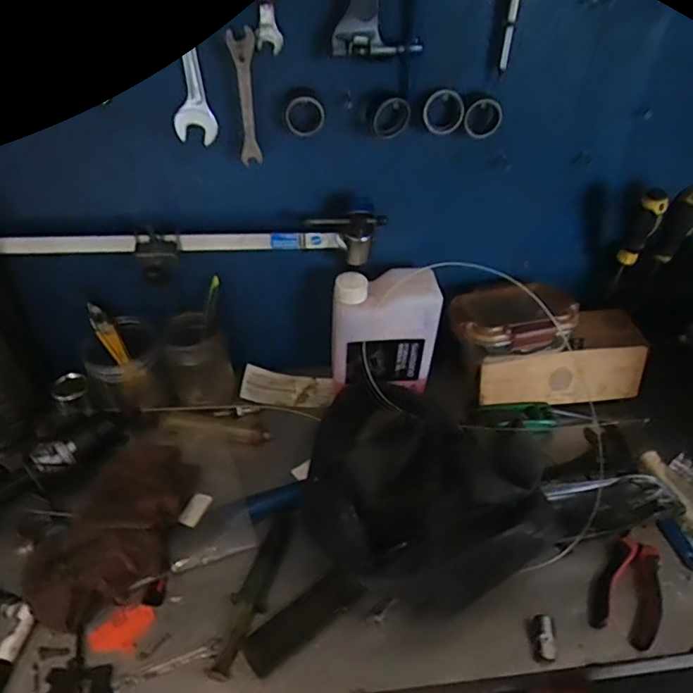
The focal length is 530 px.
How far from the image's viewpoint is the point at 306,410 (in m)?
0.699

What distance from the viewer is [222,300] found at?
0.644 m

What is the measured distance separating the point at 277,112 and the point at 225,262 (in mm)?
177

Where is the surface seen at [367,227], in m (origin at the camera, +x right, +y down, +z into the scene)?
(0.023, -0.131, 0.580)

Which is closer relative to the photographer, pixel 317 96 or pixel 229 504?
pixel 317 96

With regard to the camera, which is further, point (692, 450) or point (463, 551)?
point (692, 450)

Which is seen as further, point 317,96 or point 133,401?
point 133,401

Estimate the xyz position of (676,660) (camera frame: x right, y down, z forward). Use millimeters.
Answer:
(294, 280, 473)

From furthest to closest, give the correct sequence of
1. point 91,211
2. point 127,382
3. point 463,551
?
point 127,382, point 91,211, point 463,551

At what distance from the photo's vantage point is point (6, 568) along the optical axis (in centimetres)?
52.2

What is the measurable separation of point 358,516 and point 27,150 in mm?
477

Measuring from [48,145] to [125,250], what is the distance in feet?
0.403

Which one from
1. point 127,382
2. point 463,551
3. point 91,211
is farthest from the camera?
point 127,382

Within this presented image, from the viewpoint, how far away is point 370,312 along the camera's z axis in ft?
1.999

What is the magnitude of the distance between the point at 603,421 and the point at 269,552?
1.450ft

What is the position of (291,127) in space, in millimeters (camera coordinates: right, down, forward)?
(-54, -218, 526)

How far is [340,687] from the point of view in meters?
0.476

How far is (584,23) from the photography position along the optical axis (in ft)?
1.748

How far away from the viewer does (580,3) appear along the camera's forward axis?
1.741 ft

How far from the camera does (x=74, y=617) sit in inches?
18.97

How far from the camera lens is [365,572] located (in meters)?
0.472

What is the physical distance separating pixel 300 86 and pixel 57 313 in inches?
15.22

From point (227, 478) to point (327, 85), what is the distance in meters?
0.427
